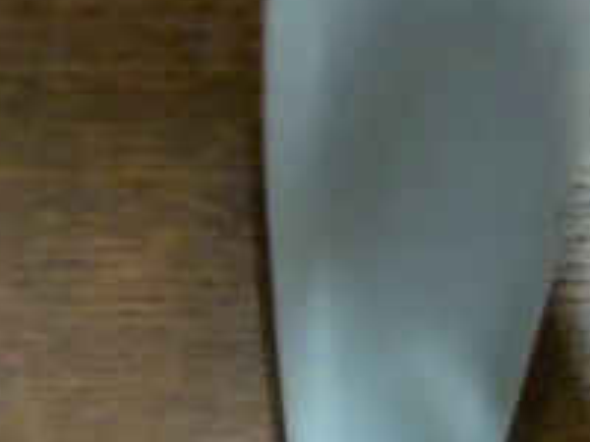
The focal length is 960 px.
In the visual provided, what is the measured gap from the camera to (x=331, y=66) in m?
0.06

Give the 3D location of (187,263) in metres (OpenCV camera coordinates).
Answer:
(-0.009, 0.004, 0.080)

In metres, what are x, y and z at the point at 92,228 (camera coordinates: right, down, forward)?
(-0.016, 0.001, 0.078)

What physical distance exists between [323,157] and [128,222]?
19 millimetres

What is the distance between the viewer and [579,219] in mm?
77

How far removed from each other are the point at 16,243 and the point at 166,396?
0.02 meters

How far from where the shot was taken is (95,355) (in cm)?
8.5

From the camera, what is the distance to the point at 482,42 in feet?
0.21

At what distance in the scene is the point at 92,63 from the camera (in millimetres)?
71

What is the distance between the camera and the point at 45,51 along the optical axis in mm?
70

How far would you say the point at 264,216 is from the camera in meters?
0.08

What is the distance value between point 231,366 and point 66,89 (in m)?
0.03

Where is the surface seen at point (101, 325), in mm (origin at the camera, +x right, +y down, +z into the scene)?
(-17, 9, 83)

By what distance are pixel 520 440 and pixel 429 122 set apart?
3.8 cm

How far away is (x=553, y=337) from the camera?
83 millimetres

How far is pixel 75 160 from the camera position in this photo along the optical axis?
0.246ft

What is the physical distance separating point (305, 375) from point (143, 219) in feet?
0.06
